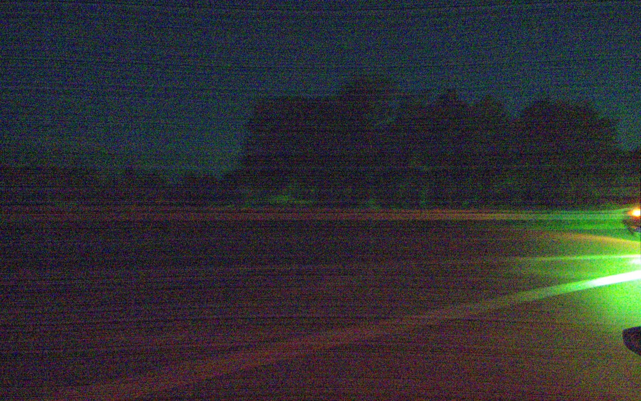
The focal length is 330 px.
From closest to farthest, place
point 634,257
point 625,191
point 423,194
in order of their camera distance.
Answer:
point 634,257 < point 423,194 < point 625,191

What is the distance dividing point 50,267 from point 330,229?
1036cm

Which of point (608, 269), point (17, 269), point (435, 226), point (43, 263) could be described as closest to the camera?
point (17, 269)

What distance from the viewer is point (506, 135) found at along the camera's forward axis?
3947 cm

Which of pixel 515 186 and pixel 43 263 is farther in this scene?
pixel 515 186

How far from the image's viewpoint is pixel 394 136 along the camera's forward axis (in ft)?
116

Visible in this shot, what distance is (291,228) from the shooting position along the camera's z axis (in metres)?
14.5

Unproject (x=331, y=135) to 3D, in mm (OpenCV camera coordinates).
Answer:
(755, -6106, 31007)

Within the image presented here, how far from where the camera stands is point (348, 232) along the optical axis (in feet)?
44.9

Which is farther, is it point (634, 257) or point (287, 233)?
point (287, 233)

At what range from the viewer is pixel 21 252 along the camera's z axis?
768cm

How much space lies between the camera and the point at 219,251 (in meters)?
8.25

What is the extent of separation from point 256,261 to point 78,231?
8637 mm

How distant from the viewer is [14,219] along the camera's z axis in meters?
14.3

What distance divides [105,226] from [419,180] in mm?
32502

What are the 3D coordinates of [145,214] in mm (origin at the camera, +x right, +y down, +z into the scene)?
(-7221, 455, 13369)

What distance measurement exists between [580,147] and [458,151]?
14.3 meters

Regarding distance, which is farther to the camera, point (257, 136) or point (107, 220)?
point (257, 136)

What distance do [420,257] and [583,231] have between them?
558 inches

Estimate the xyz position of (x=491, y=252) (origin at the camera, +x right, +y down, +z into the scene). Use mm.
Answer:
(4756, 1351, 9257)

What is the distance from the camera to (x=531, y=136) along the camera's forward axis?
1764 inches

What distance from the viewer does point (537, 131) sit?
43.0 m

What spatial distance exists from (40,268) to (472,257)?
936 cm
